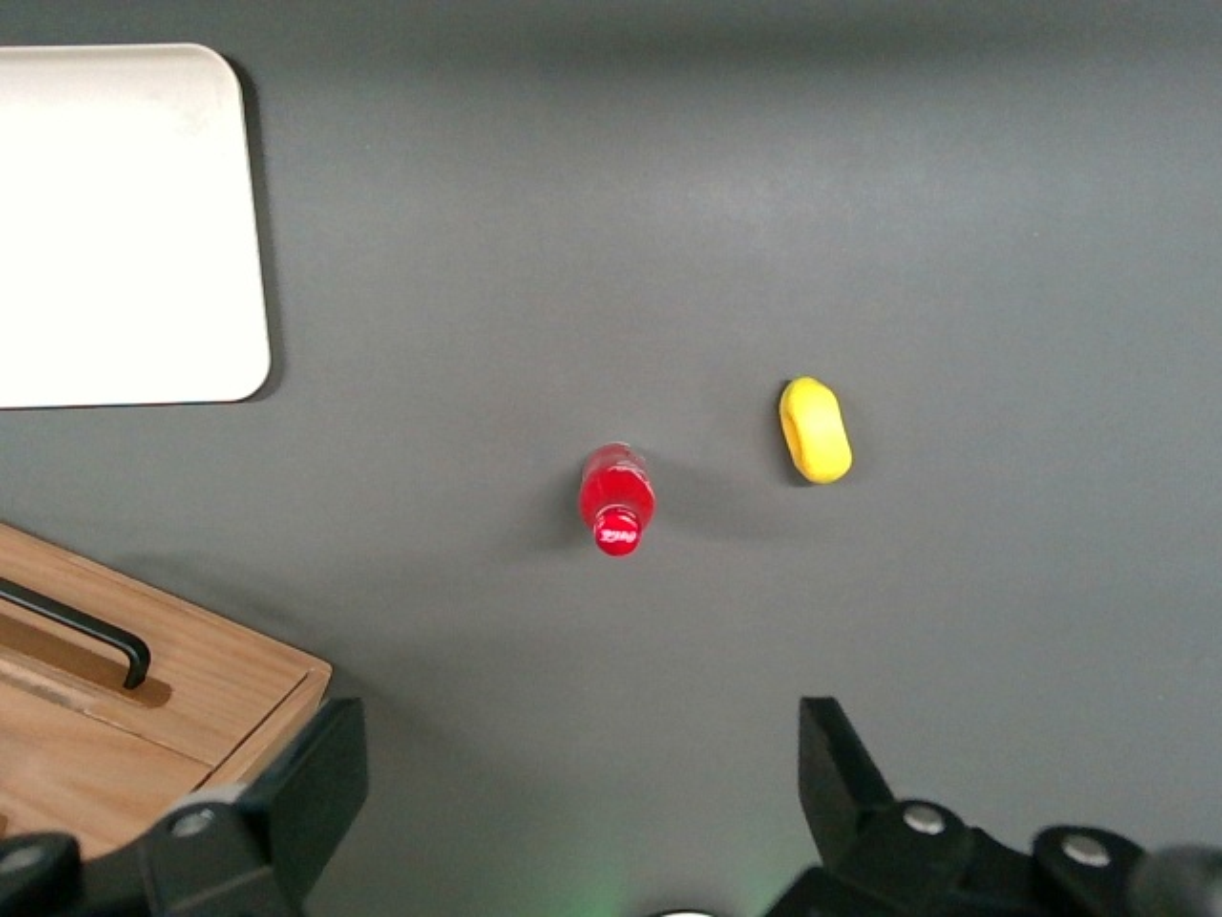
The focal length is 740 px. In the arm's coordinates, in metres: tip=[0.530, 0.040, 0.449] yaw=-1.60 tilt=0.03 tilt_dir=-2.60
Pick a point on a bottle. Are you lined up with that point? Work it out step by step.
Bottle: pixel (617, 495)
Spot straight below the gripper: (600, 436)
Offset right in the image ≈ 0.013 m
Offset up in the image ≈ -0.025 m
Image right, in the arm's axes = (cos(yaw), sin(yaw)) = (cos(-1.60), sin(-1.60)) = (-0.029, -1.000)
Image up, in the arm's axes = (-sin(yaw), cos(yaw)) = (1.000, -0.029)
Move = offset right × image right + offset up × image up = 0.013 × (-0.029, -1.000) + (-0.025) × (1.000, -0.029) = (-0.025, -0.012) m
New position = tip + move = (0.530, 0.040) + (-0.025, -0.012) = (0.505, 0.028) m
Length of the move = √((-0.025)² + (-0.012)²) = 0.028 m
Lined up (within 0.02 m)? 0.028 ≥ 0.02, so no
